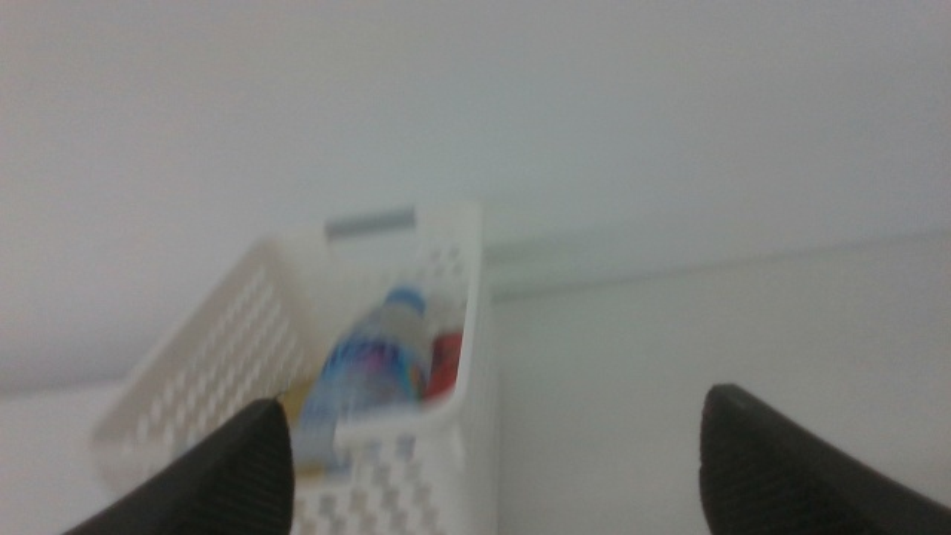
Input: Side of the bottle seen at (375, 373) with respect to the end effector: left or right? Tell me briefly.
Output: The answer is left.
Input: How far should the end effector advance along its axis to be level with the bottle seen at (375, 373)? Tell me briefly.
Output: 0.250 m from the fingertips.
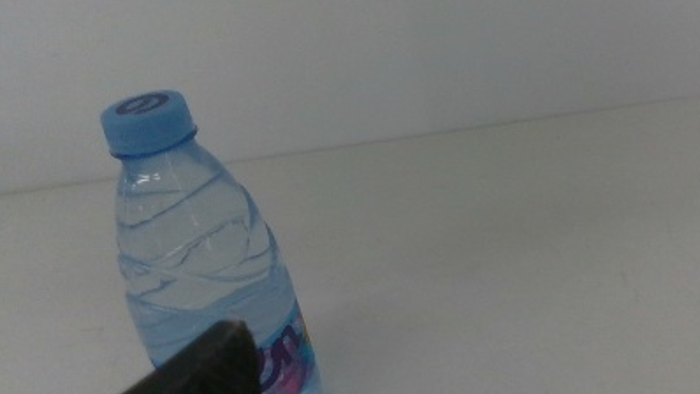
Input: Side of the bottle with respect to the end effector: left or right? Tell me briefly.
Output: The answer is left.
Input: How far should the end effector advance along its axis to be level with the bottle? Tell me briefly.
Output: 0.180 m from the fingertips.
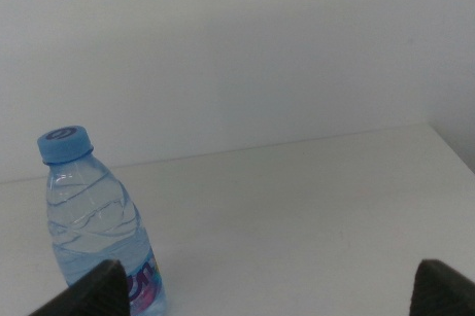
Input: Side of the bottle with respect to the end effector: left or right? Tell me briefly.
Output: The answer is left.
Input: How far should the end effector advance along its axis to be level with the bottle? Tell me briefly.
Output: 0.181 m from the fingertips.
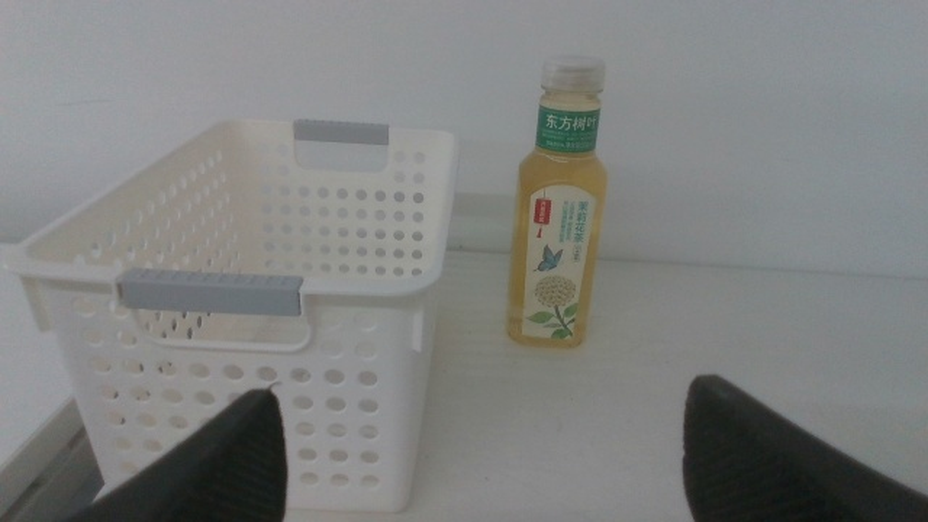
Input: Side of the yellow tea bottle with respect to the end effector: left or right? Tell me briefly.
Output: The answer is right.
Input: How far should the end effector advance along its axis to be level with the yellow tea bottle? Tell me briefly.
Output: 0.311 m from the fingertips.
